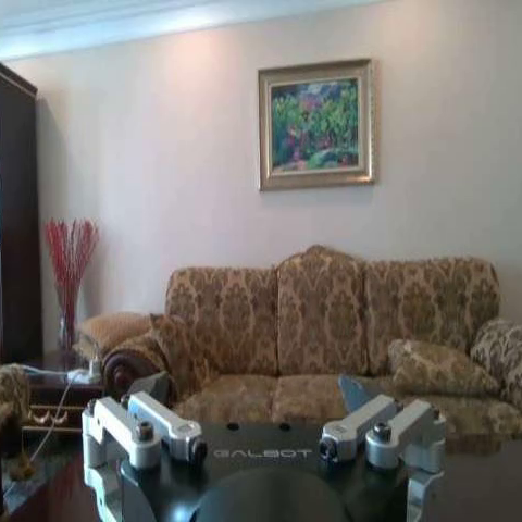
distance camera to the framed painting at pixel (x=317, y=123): 96 in
